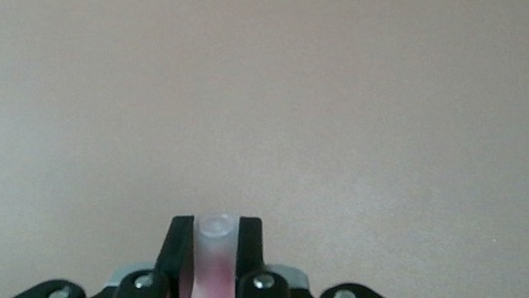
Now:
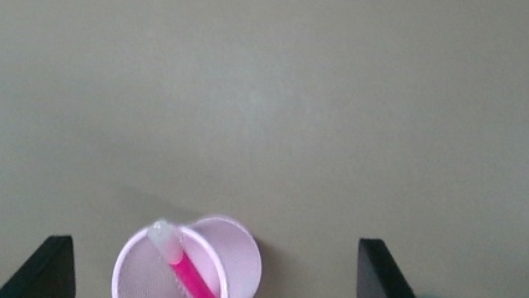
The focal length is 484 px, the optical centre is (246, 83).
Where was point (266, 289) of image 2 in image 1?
out of view
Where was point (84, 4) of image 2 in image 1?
[166, 64]
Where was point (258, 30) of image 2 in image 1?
[374, 96]
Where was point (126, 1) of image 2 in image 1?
[213, 61]
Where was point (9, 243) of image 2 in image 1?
out of view
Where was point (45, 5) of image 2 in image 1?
[126, 65]
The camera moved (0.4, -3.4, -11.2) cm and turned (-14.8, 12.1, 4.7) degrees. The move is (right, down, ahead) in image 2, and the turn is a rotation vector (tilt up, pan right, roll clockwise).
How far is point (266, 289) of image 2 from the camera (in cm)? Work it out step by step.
Match in image 1: out of view, so can't triangulate
Depth ≈ 40.9 cm
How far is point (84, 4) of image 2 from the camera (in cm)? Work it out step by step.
Match in image 1: (166, 64)
Lens distortion: small
Corrected for the turn = (166, 64) rotated by (14.8, -12.1, -4.7) degrees = (42, -59)
Shift in y = -59 − 4 = -63 px
Pixels from centre = -59 − 83 = -142 px
Depth = (focal length × move down − pixels from centre × move ahead) / shift = (484 × (-3.4) − (-142) × (-11.2)) / (-63) = (-1645.6 − 1590.4) / (-63) = -3236 / (-63) = 51.4 cm
